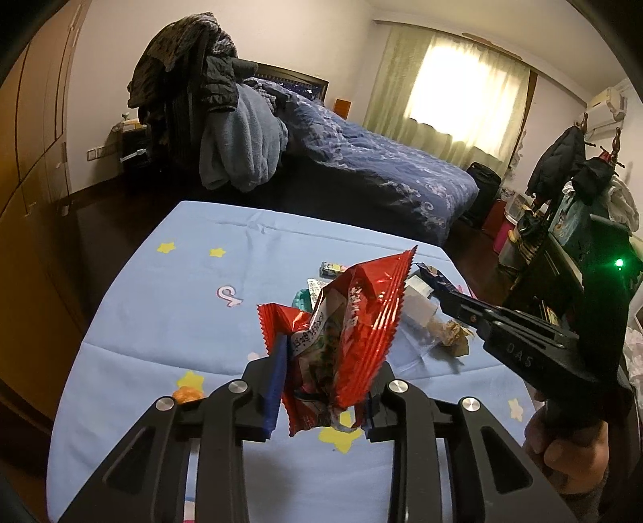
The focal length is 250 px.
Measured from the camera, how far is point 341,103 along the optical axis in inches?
107.14

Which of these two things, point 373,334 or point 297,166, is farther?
point 297,166

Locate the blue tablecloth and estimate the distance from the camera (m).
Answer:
(180, 305), 0.236 m

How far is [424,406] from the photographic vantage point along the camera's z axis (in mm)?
66

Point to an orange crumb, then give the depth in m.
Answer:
(186,393), 0.154 m

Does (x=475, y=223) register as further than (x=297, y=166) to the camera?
Yes

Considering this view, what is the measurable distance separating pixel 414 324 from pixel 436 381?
79mm

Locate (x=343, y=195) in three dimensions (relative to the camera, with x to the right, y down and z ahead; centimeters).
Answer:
(8.8, -27.4, 80.1)

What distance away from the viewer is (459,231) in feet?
7.264

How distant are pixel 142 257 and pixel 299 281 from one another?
0.729ft

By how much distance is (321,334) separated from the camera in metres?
0.103

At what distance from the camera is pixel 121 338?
18.3 centimetres

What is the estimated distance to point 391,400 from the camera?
2.88 inches

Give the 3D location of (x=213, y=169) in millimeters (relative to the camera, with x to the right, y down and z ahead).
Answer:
(-304, -316, 634)

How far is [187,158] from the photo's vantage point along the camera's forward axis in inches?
26.02

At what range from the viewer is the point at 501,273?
177.9 centimetres

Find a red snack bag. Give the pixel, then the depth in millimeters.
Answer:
(349,334), 79 millimeters

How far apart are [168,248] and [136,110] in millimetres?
1774

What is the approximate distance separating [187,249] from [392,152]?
1.111 metres

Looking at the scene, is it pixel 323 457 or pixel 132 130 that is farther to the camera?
pixel 132 130
